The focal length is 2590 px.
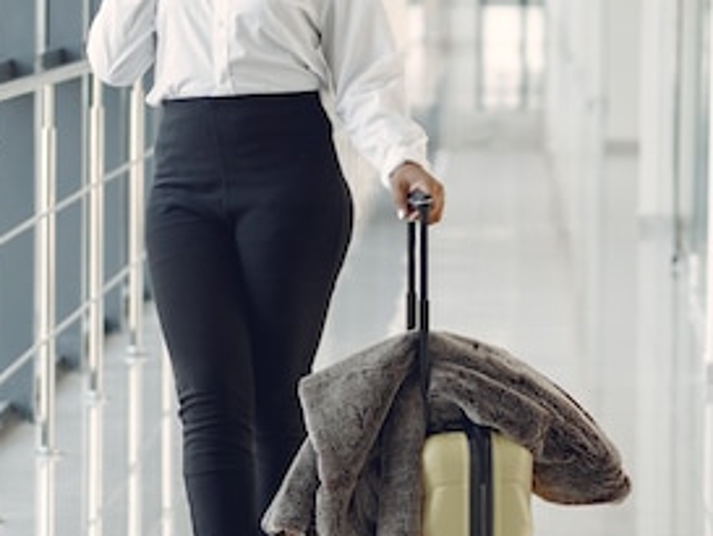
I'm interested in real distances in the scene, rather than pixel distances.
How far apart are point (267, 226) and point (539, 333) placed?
4535mm

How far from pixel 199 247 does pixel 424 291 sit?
1.42ft

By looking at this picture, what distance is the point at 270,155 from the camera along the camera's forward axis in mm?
4254

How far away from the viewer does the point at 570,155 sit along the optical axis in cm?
1603

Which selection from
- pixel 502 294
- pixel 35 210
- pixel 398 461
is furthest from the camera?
pixel 502 294

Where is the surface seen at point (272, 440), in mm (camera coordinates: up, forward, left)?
(-293, 4423, 142)

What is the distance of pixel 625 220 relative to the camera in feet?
40.9

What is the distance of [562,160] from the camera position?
15.7 m

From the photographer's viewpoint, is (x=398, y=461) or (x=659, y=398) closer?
(x=398, y=461)

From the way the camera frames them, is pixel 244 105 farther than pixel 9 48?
No

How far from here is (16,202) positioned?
24.5 ft

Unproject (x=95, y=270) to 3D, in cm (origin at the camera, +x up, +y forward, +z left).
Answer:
(-1, 739, 74)

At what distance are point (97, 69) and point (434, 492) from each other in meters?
0.97

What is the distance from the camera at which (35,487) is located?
628cm

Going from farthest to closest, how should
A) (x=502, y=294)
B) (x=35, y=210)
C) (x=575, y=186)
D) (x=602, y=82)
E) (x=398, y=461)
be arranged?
(x=602, y=82)
(x=575, y=186)
(x=502, y=294)
(x=35, y=210)
(x=398, y=461)

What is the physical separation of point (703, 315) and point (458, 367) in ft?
16.7

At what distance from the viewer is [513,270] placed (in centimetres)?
1037

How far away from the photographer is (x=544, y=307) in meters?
9.34

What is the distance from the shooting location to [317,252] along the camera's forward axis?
14.1 ft

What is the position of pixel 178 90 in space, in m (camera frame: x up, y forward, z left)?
(0.30, 4.32, 0.30)

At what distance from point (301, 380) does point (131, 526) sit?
5.75 feet

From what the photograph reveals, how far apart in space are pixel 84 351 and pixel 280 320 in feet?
11.2

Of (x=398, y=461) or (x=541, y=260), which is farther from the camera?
(x=541, y=260)
